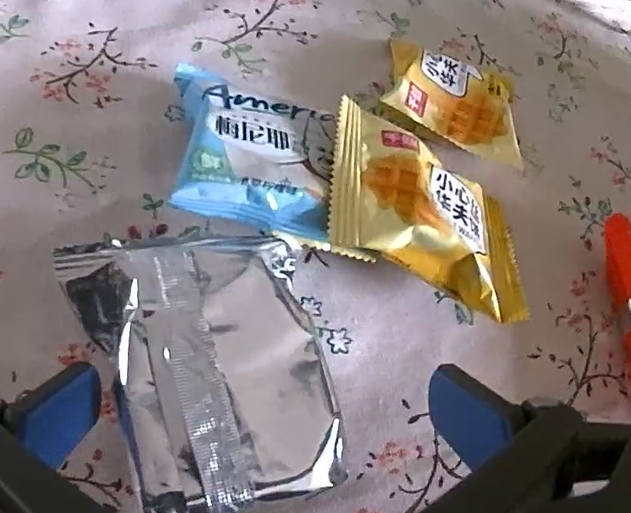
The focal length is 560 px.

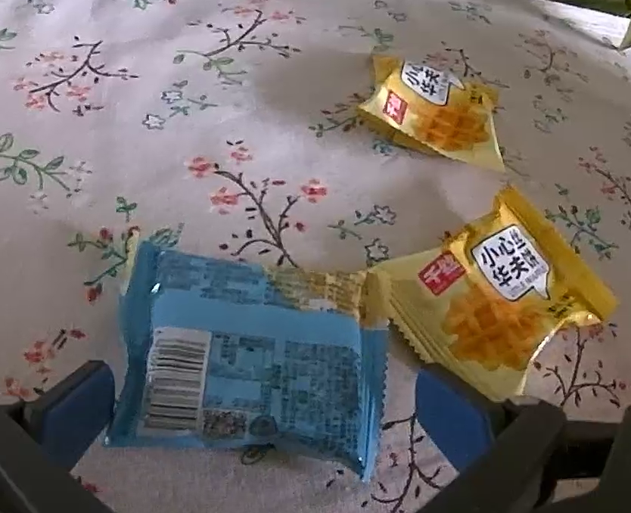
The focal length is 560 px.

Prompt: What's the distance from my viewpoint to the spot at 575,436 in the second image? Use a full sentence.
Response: As far as I can tell, the spot at 575,436 in the second image is 8.8 centimeters from the camera.

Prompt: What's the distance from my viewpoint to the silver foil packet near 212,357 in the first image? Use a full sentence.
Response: From where the picture was taken, the silver foil packet near 212,357 in the first image is about 14.7 centimeters away.

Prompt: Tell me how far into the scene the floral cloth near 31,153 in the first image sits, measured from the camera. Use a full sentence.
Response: From the lens, the floral cloth near 31,153 in the first image is about 19.6 centimeters away.

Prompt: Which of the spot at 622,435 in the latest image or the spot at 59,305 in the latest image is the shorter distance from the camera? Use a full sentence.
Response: Between the spot at 622,435 in the latest image and the spot at 59,305 in the latest image, the lens is nearest to the spot at 622,435 in the latest image.

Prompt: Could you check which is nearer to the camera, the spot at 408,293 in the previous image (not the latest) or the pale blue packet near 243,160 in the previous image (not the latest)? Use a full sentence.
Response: Of the pale blue packet near 243,160 in the previous image (not the latest) and the spot at 408,293 in the previous image (not the latest), the one nearer the lens is the pale blue packet near 243,160 in the previous image (not the latest).

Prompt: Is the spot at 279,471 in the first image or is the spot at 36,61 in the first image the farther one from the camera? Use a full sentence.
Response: Of the two, the spot at 279,471 in the first image and the spot at 36,61 in the first image, the farther is the spot at 36,61 in the first image.

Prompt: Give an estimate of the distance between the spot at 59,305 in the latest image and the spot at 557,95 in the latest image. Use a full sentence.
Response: Measured point to point, the spot at 59,305 in the latest image and the spot at 557,95 in the latest image are 28.8 centimeters apart.

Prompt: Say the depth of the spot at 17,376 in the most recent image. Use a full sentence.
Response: From the lens, the spot at 17,376 in the most recent image is about 15.5 centimeters away.

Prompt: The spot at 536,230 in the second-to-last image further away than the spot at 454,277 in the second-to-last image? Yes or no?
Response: yes

